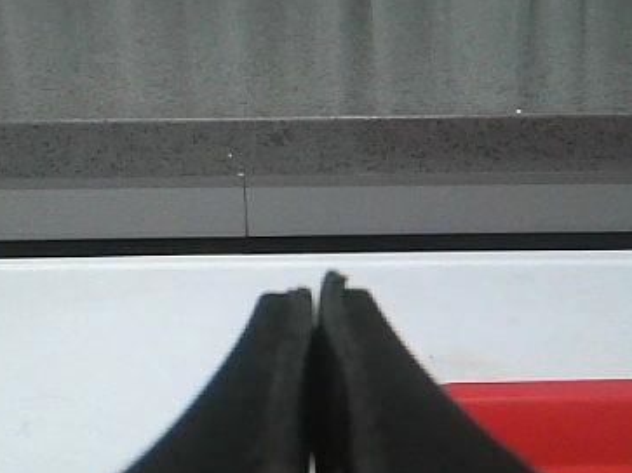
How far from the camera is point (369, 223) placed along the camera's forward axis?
1.902ft

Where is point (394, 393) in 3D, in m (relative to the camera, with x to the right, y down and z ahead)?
(0.008, 0.016, 0.091)

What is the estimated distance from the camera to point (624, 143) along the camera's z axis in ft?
1.761

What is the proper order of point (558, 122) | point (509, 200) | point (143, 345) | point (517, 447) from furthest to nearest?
point (509, 200) > point (558, 122) > point (143, 345) > point (517, 447)

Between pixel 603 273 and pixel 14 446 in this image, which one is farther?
pixel 603 273

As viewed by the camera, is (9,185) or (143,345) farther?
(9,185)

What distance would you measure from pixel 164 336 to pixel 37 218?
0.483 ft

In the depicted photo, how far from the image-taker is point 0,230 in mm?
581

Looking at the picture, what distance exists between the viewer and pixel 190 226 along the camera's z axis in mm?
580

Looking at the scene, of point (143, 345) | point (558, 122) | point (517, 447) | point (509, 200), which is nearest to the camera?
point (517, 447)

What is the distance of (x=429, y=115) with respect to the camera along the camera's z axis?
1.750 ft

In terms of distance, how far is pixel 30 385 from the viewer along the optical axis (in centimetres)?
45.7

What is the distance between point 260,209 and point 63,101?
153 mm

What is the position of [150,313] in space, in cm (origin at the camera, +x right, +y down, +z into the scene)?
(-9.8, 4.5, 51.4)

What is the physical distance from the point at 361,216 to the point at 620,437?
0.237 metres

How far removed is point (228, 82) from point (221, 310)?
17.8 centimetres

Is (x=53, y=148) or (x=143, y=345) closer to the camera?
(x=143, y=345)

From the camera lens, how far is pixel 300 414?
9.5 cm

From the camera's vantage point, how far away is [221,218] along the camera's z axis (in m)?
0.576

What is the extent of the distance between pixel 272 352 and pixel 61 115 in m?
0.479

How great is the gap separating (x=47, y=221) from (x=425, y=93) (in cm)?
27.0

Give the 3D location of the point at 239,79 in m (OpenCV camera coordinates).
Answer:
(-0.056, -0.115, 0.614)

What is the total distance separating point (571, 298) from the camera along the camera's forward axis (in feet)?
1.712
